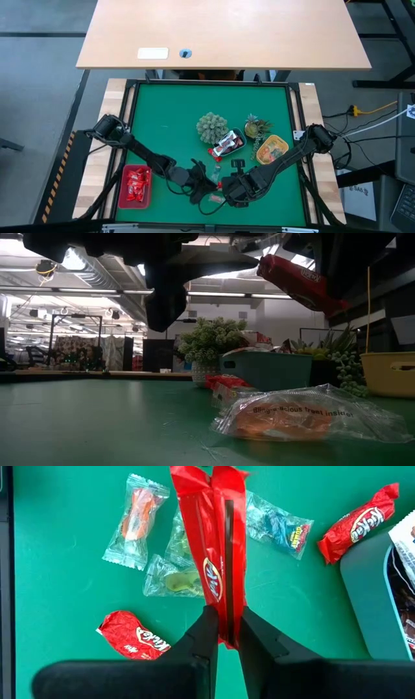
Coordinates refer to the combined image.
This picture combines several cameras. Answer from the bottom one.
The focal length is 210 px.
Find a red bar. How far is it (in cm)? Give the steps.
Pixel: (360, 521)
Edges: (352, 511), (369, 531)
Apparent span = √((369 - 352)² + (531 - 511)²) = 26 px
Actual span ≈ 2.4 cm
Distance = focal length · actual span / apparent span = 210 · 2.4 / 26 = 19.4 cm
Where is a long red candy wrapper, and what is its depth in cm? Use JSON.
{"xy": [218, 537], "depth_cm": 8.2}
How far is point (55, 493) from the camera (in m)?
0.177
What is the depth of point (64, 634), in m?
0.190
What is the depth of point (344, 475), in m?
0.204
